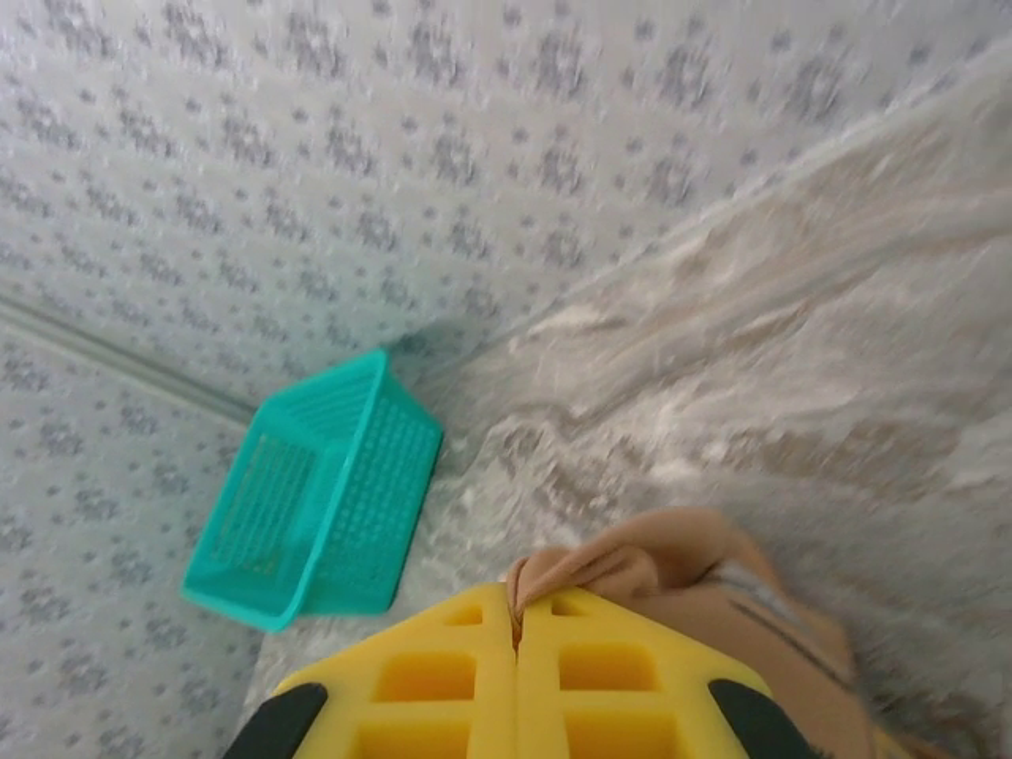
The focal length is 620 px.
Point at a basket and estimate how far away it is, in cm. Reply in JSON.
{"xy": [310, 434], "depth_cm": 82.5}
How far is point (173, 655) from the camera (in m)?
0.72
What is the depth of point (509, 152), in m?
0.48
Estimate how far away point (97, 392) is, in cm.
76.5
